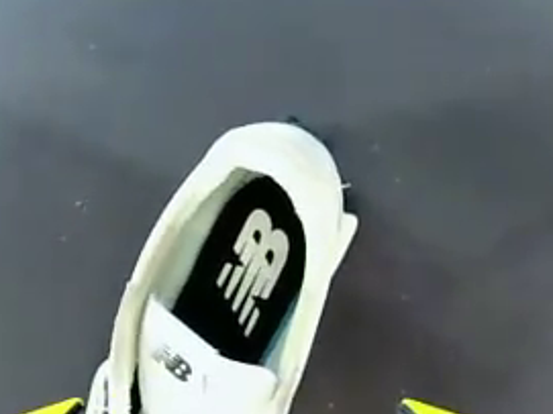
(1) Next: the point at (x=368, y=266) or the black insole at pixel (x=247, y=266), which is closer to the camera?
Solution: the black insole at pixel (x=247, y=266)
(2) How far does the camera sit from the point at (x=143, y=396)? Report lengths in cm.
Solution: about 16.6 cm
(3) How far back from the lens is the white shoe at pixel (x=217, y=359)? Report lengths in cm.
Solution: about 14.5 cm
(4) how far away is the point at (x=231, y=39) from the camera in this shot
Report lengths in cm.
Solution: about 27.0 cm
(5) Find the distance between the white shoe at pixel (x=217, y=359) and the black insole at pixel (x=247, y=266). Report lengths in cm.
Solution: about 7.5 cm
